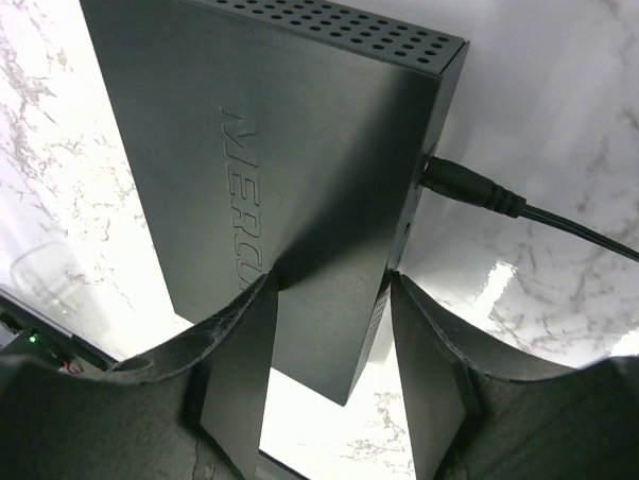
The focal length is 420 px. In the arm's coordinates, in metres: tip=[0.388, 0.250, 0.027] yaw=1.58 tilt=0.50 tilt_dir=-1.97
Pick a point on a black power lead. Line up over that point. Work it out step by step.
Black power lead: at (453, 182)
Spot straight below the gripper: (332, 284)
Offset right in the picture ≈ 0.034 m
Offset up in the picture ≈ 0.052 m
Picture right, in the arm's axes = (cos(yaw), sin(yaw)) = (cos(1.58), sin(1.58)) = (-0.009, 1.000)
Picture up, in the arm's axes = (-sin(yaw), cos(yaw)) = (-1.000, -0.009)
Move = offset right × picture right + offset up × picture up = 0.034 × (-0.009, 1.000) + 0.052 × (-1.000, -0.009) = (-0.052, 0.034) m
Target = tip + move = (0.388, 0.250) + (-0.052, 0.034) = (0.336, 0.284) m
Distance to move = √((-0.052)² + 0.034²) = 0.062 m
Lined up already (within 0.02 m)? 0.062 ≥ 0.02, so no
